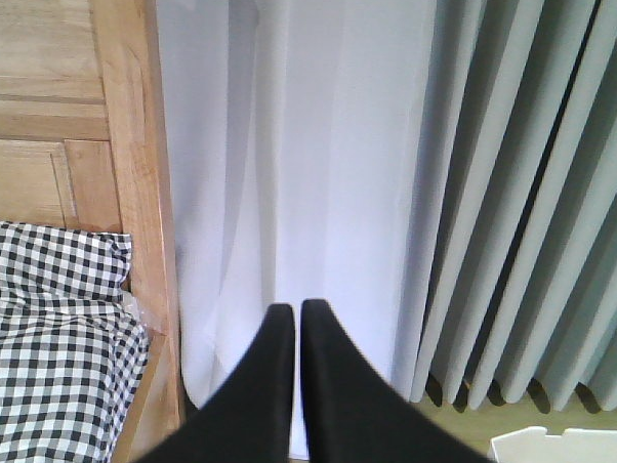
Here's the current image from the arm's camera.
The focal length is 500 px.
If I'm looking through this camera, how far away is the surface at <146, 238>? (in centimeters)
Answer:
Approx. 76.5 centimeters.
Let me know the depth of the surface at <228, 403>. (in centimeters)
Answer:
Approx. 7.9 centimeters.
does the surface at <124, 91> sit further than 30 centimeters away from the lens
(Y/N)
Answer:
Y.
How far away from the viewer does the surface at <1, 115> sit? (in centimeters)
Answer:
Approx. 67.7 centimeters.
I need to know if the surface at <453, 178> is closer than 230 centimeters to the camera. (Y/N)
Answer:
Y.
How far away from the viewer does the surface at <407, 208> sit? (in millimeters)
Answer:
Approx. 856 millimeters.
